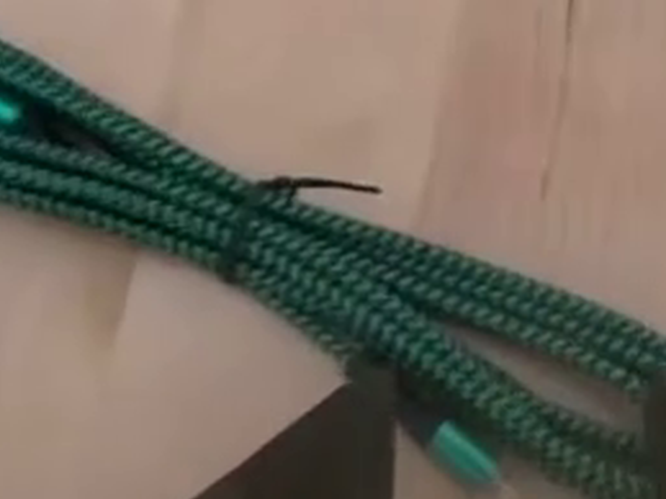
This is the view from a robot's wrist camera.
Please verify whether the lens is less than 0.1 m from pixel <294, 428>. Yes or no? yes
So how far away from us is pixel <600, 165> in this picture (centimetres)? about 14.7 cm
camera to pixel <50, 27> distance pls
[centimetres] about 16.5 cm
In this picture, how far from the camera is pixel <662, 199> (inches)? about 5.7 in
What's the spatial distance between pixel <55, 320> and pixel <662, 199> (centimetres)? about 10.9 cm
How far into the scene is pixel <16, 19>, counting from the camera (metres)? about 0.166 m
